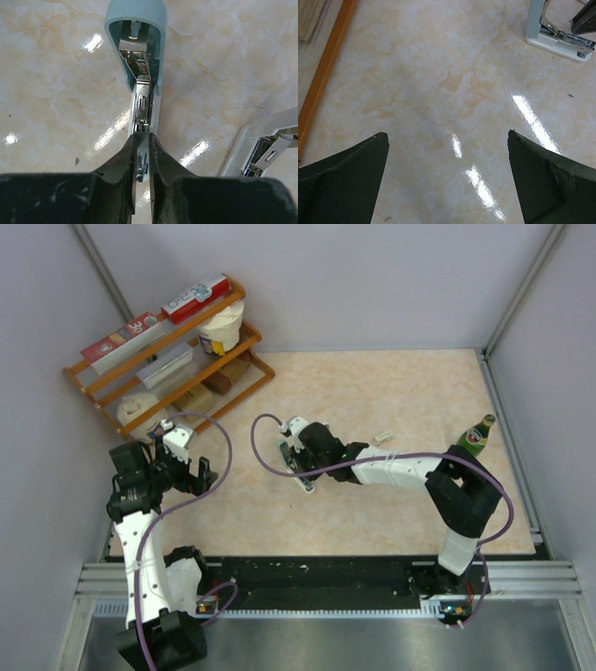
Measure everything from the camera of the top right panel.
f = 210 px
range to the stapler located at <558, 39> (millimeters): 303
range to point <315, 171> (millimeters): 79
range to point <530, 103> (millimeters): 317
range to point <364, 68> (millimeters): 321
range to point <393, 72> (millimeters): 321
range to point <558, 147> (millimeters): 309
